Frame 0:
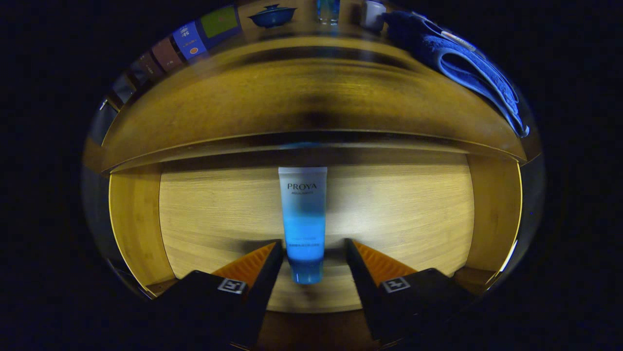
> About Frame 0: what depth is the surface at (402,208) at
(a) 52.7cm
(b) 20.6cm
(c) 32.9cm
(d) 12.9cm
(d)
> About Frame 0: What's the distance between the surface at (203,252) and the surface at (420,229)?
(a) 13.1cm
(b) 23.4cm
(b)
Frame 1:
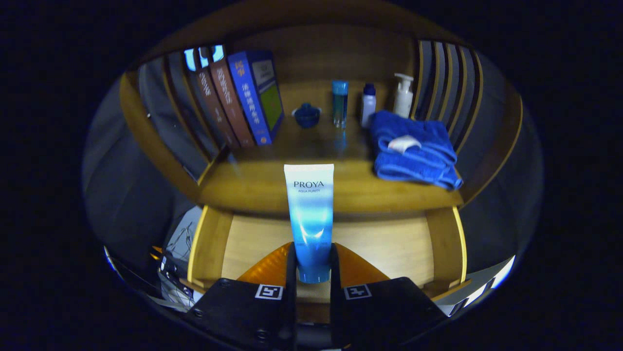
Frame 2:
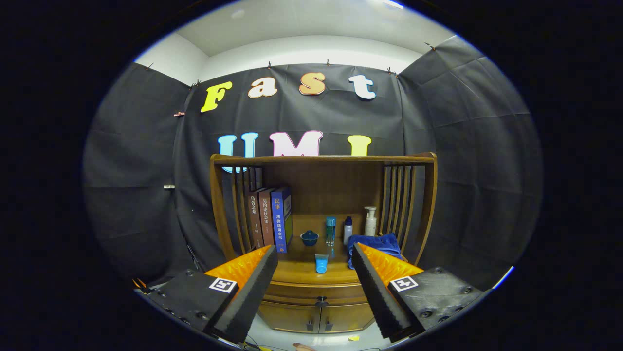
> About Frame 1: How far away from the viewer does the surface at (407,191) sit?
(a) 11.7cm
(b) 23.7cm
(b)
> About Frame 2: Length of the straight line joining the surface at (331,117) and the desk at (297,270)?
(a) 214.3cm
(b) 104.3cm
(b)
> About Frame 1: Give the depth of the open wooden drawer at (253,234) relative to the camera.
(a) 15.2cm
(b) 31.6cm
(b)
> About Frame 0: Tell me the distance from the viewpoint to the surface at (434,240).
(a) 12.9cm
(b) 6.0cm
(a)
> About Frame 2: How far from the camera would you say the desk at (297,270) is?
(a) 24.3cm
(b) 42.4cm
(b)
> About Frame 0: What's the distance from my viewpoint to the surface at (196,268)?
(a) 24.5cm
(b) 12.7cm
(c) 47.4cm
(b)
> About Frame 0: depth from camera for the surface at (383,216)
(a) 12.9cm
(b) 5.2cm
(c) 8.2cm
(a)
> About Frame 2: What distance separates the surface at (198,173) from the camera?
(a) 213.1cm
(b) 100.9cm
(b)
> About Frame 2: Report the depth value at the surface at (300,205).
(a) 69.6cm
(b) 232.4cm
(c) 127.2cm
(a)
